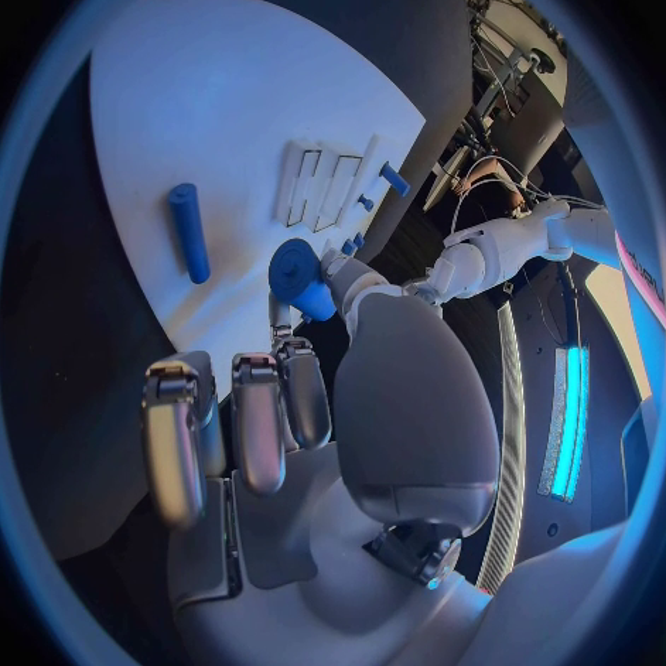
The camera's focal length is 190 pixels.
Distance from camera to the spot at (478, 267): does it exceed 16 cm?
yes
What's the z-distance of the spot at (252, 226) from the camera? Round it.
13 cm
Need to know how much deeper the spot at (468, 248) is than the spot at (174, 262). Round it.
20 cm
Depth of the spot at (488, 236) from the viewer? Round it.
28 cm
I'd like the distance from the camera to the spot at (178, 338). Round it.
13 cm
